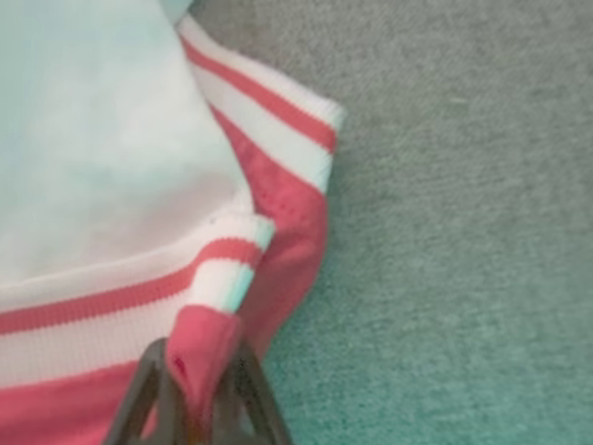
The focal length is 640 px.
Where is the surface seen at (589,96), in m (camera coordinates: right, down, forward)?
(0.049, -0.021, 0.120)

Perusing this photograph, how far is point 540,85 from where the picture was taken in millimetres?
121

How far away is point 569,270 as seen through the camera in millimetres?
106

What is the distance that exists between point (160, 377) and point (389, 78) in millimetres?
69

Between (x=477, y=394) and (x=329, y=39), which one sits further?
(x=329, y=39)

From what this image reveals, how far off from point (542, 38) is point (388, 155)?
0.116ft

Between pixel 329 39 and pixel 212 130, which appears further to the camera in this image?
pixel 329 39

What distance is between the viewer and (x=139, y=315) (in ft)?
0.325

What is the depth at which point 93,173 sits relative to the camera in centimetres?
10.1

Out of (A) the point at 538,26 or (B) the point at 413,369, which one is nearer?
(B) the point at 413,369

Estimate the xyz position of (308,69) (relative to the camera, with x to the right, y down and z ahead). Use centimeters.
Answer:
(0.2, -2.8, 12.6)

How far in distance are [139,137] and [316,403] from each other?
51 mm

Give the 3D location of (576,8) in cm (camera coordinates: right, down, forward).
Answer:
(4.9, -3.8, 12.8)

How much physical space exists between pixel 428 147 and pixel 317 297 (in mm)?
33

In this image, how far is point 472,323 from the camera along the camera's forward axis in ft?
0.338

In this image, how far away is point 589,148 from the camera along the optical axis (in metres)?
0.115

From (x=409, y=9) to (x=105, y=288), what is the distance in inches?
3.08

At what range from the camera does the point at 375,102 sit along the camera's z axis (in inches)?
4.78

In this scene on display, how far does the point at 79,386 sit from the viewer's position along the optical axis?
0.096 meters

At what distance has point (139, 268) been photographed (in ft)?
0.330

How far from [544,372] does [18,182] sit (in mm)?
86
